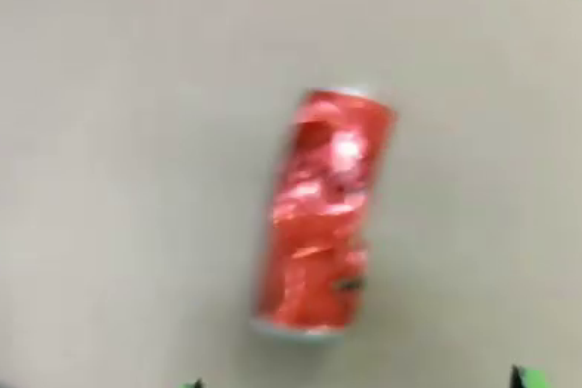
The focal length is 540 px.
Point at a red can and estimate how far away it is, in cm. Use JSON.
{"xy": [322, 211], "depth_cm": 26.8}
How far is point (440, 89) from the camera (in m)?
0.319
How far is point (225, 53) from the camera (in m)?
0.299
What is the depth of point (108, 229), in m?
0.297
